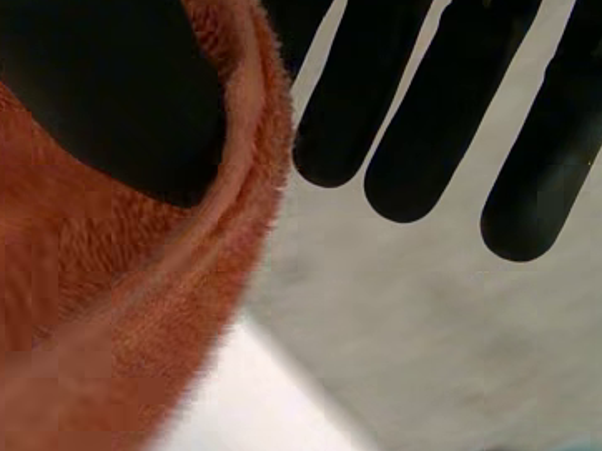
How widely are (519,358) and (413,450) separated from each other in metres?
0.13

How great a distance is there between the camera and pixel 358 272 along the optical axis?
24.38 inches

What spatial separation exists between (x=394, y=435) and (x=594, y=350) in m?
0.20

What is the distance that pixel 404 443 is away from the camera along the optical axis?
0.61 meters

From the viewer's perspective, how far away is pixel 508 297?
575 mm

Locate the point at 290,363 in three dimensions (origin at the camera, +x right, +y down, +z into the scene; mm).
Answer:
(-10, 137, 648)

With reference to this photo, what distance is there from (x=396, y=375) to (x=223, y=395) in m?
0.17

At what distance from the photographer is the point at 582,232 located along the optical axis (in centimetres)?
55.2

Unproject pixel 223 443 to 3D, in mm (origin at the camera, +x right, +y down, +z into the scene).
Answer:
(-57, 161, 482)

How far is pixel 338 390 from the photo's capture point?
0.63 meters

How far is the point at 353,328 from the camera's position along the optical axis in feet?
2.05

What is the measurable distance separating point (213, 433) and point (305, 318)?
183 millimetres

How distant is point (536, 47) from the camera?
21.91 inches

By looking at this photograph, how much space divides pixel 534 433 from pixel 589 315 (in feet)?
0.39

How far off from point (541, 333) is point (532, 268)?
5.8 cm

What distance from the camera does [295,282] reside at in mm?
641

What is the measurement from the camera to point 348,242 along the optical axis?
621mm

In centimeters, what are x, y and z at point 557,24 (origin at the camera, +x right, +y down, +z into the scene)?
(21.7, -17.0, 55.0)
